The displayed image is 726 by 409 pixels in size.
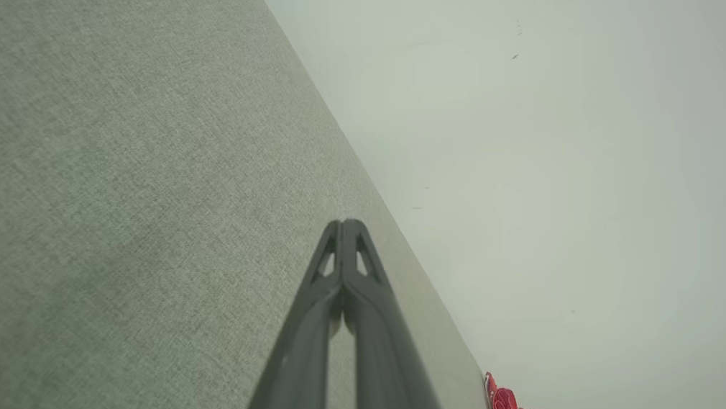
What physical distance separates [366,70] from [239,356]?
50.2 centimetres

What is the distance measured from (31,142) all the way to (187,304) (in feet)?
0.302

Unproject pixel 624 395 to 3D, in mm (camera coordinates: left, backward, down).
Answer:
(-703, -922, 513)

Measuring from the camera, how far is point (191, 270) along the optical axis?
0.543ft

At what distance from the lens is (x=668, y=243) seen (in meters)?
0.693

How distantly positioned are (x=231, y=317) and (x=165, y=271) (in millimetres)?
42

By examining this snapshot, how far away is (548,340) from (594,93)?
1.887 ft

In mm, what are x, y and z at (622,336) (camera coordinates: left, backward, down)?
(-610, -821, 311)

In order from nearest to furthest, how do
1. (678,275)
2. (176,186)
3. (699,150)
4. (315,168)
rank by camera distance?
(176,186), (315,168), (699,150), (678,275)

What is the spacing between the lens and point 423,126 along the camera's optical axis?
2.004ft

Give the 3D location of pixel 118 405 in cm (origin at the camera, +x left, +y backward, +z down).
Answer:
(9.2, -11.8, 7.6)

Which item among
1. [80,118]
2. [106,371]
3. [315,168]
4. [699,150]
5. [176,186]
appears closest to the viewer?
[106,371]

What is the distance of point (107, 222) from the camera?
139 mm

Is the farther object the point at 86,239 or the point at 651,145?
the point at 651,145

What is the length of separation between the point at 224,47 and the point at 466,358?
558mm

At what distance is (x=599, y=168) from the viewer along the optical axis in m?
0.631

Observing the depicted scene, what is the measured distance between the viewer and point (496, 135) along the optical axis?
0.613 metres

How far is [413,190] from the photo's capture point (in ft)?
2.191

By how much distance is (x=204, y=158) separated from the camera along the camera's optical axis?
0.663 ft

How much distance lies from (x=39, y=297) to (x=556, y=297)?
875 millimetres

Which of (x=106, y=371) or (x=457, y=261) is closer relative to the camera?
(x=106, y=371)

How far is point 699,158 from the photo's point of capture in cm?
61.2

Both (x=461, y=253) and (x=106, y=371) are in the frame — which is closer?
(x=106, y=371)
